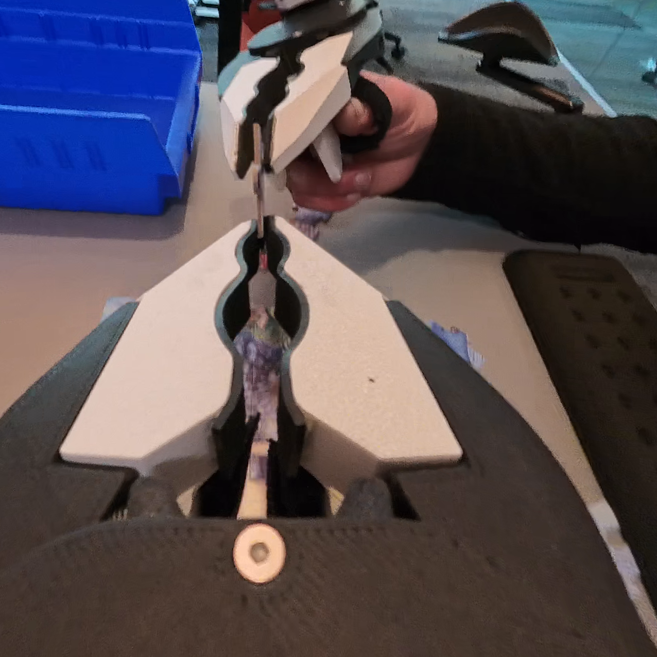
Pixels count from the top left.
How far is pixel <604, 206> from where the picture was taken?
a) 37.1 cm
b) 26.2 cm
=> a) 37.1 cm
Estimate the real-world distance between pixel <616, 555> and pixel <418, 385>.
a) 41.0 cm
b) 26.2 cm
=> b) 26.2 cm
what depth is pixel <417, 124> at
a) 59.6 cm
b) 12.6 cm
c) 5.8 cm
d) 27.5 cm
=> d) 27.5 cm
